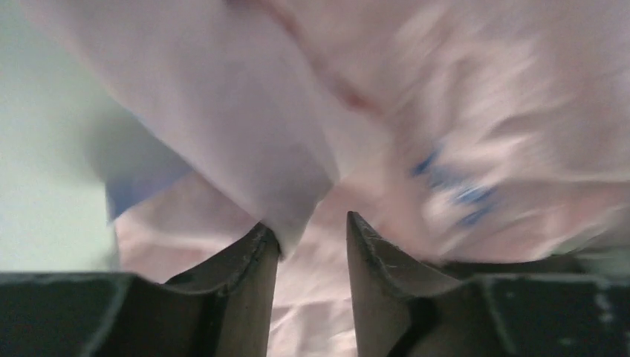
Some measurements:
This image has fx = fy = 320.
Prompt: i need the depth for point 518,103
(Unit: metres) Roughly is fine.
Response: 0.26 metres

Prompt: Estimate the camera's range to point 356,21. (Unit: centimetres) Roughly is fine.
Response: 20 centimetres

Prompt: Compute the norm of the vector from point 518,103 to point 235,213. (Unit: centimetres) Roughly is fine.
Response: 24 centimetres

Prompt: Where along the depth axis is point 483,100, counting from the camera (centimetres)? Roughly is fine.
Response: 25 centimetres

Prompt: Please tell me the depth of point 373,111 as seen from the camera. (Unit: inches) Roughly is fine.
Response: 9 inches

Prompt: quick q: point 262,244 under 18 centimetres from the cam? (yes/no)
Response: yes

